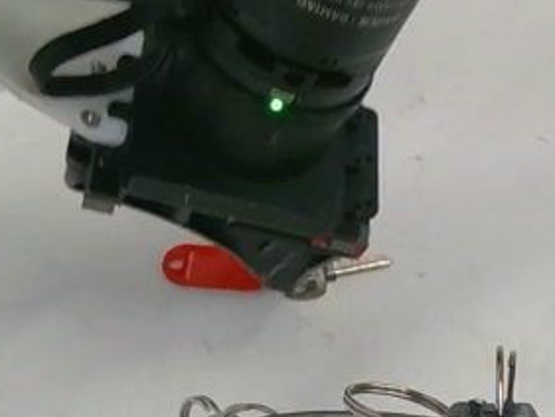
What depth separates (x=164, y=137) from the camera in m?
0.286

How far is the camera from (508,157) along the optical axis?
0.462 metres

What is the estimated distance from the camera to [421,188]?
0.449 metres

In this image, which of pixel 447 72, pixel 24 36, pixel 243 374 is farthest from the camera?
pixel 447 72

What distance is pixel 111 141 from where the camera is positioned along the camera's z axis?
285 mm

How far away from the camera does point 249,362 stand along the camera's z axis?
39.1 centimetres

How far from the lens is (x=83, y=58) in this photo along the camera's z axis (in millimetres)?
274

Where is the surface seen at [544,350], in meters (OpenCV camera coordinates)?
(0.125, 0.067, 0.392)

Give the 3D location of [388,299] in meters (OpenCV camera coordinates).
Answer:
(0.052, 0.043, 0.409)

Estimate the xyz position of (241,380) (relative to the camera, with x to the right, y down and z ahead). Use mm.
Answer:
(-15, 75, 386)

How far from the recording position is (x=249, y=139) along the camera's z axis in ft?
0.908

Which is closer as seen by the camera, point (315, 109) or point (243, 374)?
point (315, 109)

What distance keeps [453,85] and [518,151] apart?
57 mm

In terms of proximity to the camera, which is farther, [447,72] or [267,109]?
[447,72]

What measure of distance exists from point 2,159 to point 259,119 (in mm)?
218

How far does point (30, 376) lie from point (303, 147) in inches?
6.93

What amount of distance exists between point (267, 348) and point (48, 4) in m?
0.189

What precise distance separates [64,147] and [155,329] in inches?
4.27

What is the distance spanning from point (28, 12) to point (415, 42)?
0.296 metres

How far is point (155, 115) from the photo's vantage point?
28.4 centimetres

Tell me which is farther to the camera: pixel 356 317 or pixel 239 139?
pixel 356 317

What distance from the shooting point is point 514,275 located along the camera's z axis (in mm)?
417

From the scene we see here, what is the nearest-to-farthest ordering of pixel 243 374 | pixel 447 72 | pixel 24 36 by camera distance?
1. pixel 24 36
2. pixel 243 374
3. pixel 447 72
